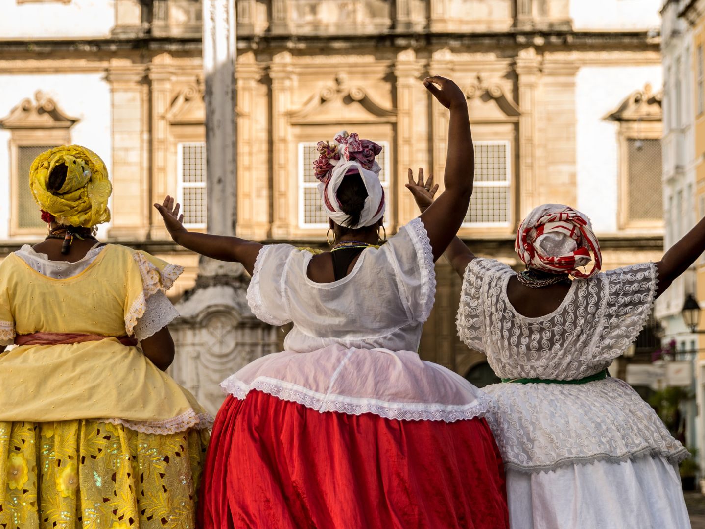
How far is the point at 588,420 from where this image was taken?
530 centimetres

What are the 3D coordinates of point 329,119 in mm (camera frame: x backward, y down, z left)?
(-36934, -3807, 612)

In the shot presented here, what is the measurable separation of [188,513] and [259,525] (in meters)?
0.47

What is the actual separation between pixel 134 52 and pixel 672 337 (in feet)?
51.7

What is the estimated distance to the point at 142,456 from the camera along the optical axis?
17.1 ft

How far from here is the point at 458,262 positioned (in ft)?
18.9

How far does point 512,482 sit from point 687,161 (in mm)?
28769

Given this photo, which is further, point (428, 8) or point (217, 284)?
point (428, 8)

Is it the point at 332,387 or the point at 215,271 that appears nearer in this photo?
the point at 332,387

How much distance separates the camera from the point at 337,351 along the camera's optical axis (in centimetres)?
514

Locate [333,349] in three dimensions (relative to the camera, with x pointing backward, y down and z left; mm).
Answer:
(-5152, 312, 71)

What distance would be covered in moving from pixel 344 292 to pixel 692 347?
28.8 m

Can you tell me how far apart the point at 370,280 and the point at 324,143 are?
0.61 metres

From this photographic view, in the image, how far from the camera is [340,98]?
37035 mm

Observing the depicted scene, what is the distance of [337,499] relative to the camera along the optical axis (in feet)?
15.7

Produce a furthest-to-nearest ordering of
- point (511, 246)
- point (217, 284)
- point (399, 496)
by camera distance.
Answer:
point (511, 246) > point (217, 284) > point (399, 496)

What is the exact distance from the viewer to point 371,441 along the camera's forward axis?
16.1 ft

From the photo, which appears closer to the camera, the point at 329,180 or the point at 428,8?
the point at 329,180

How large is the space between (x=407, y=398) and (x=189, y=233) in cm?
119

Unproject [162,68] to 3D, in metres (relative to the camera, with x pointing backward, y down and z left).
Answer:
(-36.83, -5.15, 4.99)

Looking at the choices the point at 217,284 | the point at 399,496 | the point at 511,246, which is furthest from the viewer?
the point at 511,246

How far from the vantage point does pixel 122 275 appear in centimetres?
546

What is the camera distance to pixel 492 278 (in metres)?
5.52
